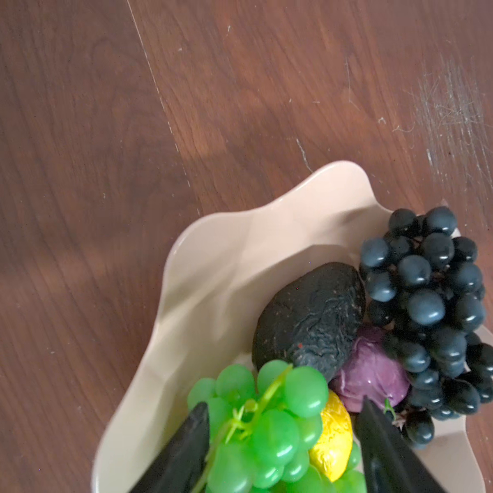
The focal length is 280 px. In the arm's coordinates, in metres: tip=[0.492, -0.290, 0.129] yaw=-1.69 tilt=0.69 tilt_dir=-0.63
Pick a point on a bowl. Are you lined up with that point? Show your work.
Bowl: at (237, 255)
Going straight down, the gripper lands at: (268, 395)
Offset right in the picture ≈ -0.003 m
Offset up in the picture ≈ 0.058 m
Picture right, in the arm's axes = (cos(yaw), sin(yaw)) = (cos(-1.69), sin(-1.69)) = (-0.119, -0.993)
Picture up, in the arm's axes = (-sin(yaw), cos(yaw)) = (0.993, -0.119)
Move = offset right × picture right + offset up × picture up = -0.003 × (-0.119, -0.993) + 0.058 × (0.993, -0.119) = (0.058, -0.004) m
Goal = tip + move = (0.492, -0.290) + (0.058, -0.004) = (0.550, -0.294) m
Length of the move = √(0.058² + (-0.004)²) = 0.058 m
Lined up (within 0.02 m)? 0.058 ≥ 0.02, so no
